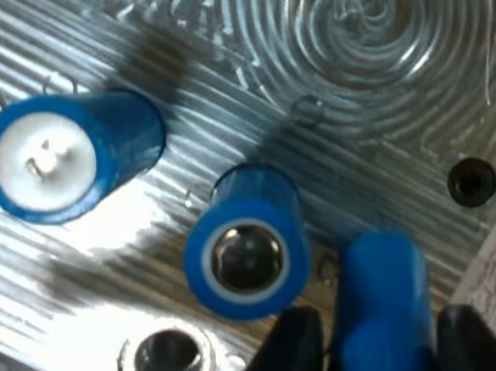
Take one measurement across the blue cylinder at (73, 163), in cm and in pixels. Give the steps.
True size: about 1.7 cm
Edges: (68, 96), (77, 216)
Apparent size = sqrt((77 - 68)^2 + (216 - 96)^2) = 120 px
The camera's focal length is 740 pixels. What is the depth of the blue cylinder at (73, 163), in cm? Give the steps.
Depth = focal length * true size / apparent size = 740 * 1.7 / 120 = 10.5 cm
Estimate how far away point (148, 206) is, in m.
0.149
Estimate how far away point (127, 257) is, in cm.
14.9
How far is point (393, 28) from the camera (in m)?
0.152
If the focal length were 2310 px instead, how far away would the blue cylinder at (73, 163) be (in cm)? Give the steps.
Depth = focal length * true size / apparent size = 2310 * 1.7 / 120 = 32.7 cm
